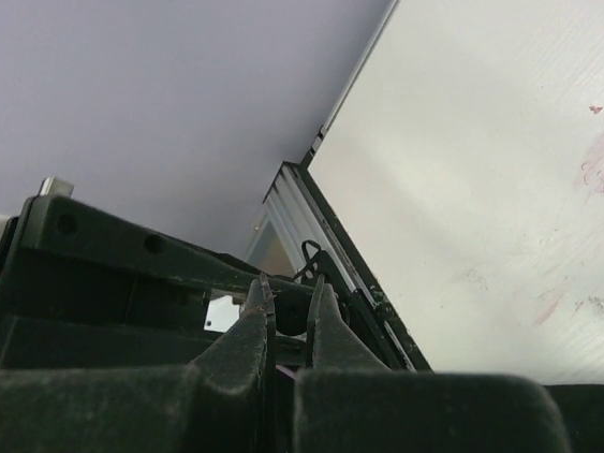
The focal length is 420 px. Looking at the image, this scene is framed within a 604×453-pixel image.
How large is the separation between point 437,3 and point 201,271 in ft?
1.491

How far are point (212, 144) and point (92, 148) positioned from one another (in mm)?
165

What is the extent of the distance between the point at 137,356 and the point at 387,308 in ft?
1.246

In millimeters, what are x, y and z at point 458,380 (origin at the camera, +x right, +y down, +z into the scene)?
(13, 12, 33)

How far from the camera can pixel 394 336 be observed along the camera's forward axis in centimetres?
49.0

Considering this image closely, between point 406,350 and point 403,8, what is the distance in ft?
1.373

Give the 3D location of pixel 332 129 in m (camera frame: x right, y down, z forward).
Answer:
(0.045, -0.144, 0.627)

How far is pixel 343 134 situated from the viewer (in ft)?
1.970

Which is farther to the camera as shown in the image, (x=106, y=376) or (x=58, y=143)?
(x=58, y=143)

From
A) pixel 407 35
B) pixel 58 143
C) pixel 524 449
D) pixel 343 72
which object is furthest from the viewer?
pixel 343 72

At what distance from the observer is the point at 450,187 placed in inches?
17.28

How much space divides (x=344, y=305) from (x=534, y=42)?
356 millimetres

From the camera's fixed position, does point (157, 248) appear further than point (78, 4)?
No

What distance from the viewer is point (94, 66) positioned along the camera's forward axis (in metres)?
0.516

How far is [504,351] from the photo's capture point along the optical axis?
371 millimetres

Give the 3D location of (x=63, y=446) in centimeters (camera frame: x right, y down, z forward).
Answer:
(-1.8, 1.6, 3.1)

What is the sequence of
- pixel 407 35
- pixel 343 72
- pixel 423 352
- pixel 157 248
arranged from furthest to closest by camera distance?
pixel 343 72 > pixel 407 35 > pixel 423 352 > pixel 157 248

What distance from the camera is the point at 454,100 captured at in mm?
445

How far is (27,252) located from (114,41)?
0.434m

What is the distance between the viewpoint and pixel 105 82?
533 mm

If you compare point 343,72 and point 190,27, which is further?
point 343,72

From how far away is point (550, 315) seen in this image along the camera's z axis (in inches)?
13.39

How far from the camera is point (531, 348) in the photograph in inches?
13.81
